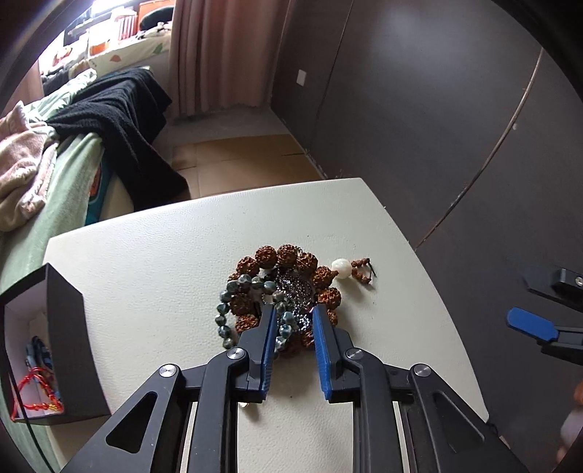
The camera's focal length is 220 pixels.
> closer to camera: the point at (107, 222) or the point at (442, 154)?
point at (107, 222)
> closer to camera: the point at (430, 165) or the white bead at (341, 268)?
white bead at (341, 268)
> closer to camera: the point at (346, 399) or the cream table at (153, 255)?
point at (346, 399)
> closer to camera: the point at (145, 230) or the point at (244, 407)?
point at (244, 407)
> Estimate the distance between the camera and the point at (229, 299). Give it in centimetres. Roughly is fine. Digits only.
16
